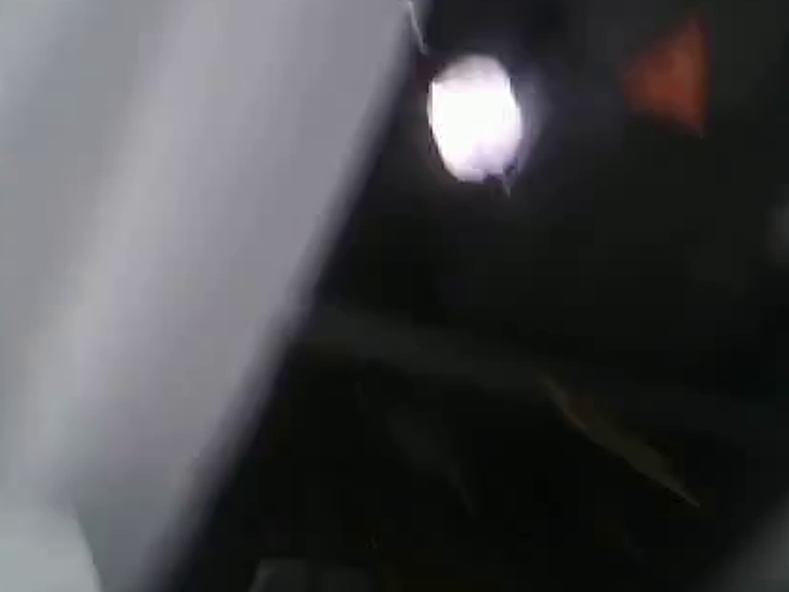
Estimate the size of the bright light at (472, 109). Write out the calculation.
Actual span ≈ 16.9 cm
Edge pixels: (460, 60), (490, 177)
Span in the image = √((490 - 460)² + (177 - 60)²) = 121 px
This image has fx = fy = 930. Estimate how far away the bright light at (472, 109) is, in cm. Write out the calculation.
Depth = focal length · actual span / span in the image = 930 · 16.9 / 121 = 129.9 cm
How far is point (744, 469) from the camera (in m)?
1.568
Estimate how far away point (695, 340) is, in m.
1.600
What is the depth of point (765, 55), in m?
1.416
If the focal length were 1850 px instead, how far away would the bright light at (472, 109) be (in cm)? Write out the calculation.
Depth = focal length · actual span / span in the image = 1850 · 16.9 / 121 = 258.4 cm
